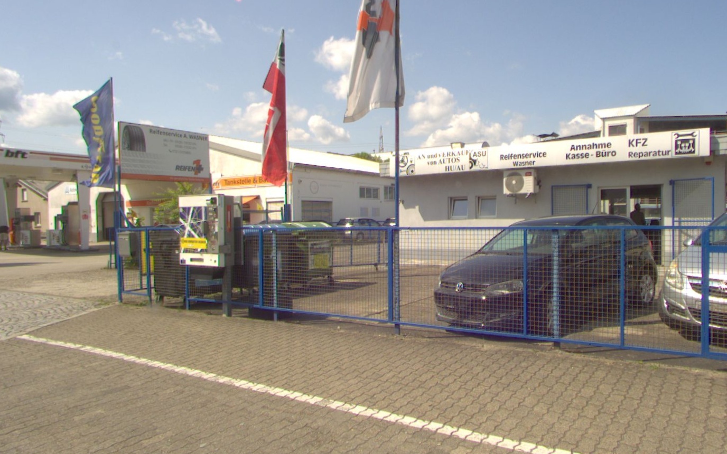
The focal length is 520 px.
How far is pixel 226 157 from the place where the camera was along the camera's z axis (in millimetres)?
34148

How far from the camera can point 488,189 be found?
1541cm

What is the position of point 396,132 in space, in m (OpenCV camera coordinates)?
(0.41, -1.09, 6.25)

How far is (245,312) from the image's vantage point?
8799mm

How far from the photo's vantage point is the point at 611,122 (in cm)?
7084

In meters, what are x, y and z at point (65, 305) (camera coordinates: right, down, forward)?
(-5.19, 1.34, 9.67)

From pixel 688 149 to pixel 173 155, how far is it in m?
11.5

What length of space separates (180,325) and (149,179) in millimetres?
4015

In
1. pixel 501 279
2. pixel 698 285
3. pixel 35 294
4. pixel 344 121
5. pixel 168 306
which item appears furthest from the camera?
pixel 35 294

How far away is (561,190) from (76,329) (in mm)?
11768

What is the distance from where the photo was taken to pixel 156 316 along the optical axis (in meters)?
8.12

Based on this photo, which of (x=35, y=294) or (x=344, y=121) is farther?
(x=35, y=294)

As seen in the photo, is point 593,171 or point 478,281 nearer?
point 478,281

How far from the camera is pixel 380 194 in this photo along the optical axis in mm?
37567

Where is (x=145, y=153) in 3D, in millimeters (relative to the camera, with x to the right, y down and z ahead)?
(-4097, -1337, 10329)

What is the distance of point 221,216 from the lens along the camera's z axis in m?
7.80

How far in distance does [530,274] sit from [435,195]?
1148 centimetres

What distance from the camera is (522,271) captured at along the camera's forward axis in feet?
18.6

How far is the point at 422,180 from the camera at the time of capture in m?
16.8

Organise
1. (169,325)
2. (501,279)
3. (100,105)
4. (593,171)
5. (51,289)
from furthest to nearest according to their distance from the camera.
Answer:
(100,105) > (593,171) > (51,289) > (169,325) > (501,279)

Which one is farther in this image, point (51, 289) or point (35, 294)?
point (51, 289)

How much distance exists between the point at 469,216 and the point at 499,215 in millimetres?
957

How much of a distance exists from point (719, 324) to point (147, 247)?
8526 mm
